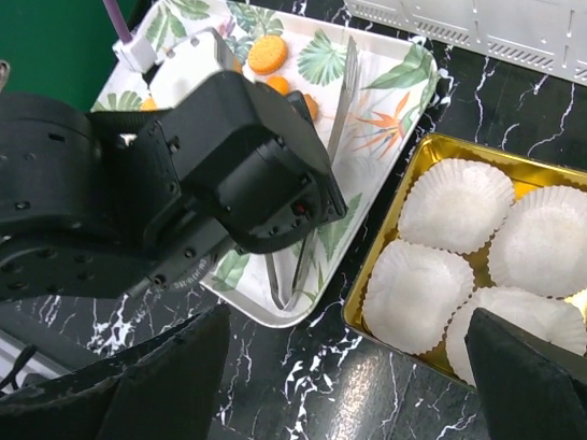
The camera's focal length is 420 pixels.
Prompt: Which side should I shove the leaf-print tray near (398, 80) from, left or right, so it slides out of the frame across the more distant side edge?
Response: Right

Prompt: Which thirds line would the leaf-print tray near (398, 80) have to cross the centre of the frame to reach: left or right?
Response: Left

